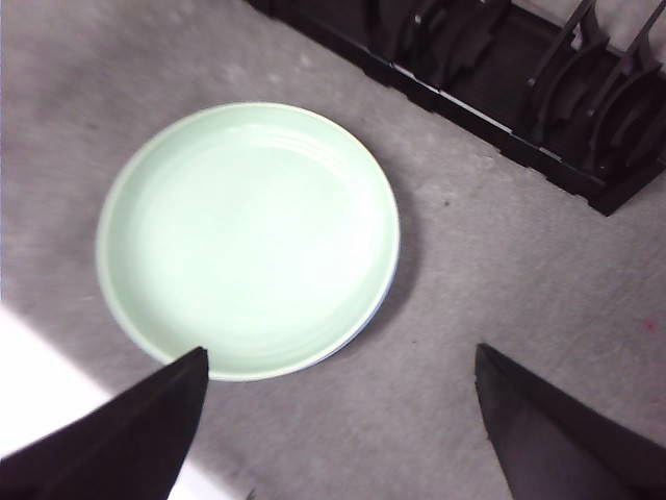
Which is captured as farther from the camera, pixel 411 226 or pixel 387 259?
pixel 411 226

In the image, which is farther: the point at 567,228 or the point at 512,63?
the point at 512,63

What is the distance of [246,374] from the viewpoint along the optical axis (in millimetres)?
300

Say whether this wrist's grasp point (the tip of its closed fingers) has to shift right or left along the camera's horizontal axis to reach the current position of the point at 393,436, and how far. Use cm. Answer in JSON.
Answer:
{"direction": "right", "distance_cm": 3.4}

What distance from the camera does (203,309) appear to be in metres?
0.336

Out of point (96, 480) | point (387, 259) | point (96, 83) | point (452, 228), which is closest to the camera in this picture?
point (96, 480)

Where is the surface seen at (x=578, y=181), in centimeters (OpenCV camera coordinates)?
(17.0, -4.8, 33.8)

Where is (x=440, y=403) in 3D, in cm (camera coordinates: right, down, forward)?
(6.7, 10.4, 31.5)

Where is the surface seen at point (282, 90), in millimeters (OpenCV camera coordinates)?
(-49, -133, 394)

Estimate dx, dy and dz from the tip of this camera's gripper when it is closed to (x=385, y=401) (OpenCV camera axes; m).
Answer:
(0.029, 0.074, 0.195)

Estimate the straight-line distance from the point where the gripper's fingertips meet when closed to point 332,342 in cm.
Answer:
18.8

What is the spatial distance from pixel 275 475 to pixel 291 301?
0.375 feet

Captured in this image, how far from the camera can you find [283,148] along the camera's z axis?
1.208 feet

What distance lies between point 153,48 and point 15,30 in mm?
140

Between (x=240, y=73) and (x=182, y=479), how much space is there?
316 millimetres

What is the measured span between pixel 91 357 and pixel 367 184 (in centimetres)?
23.8

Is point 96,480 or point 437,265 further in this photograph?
point 437,265

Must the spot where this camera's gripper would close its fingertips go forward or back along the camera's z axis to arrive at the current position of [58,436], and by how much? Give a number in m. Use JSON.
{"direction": "back", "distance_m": 0.043}

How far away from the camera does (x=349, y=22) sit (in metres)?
0.384

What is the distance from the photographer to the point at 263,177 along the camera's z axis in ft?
1.194

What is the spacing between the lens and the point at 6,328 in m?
0.353

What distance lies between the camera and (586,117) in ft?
1.113

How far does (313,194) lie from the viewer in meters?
0.357

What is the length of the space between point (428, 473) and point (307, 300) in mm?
138

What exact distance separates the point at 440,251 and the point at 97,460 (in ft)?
0.964

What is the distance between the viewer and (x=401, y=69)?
363 mm

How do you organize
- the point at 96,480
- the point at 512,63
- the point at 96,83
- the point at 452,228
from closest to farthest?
the point at 96,480 < the point at 452,228 < the point at 512,63 < the point at 96,83
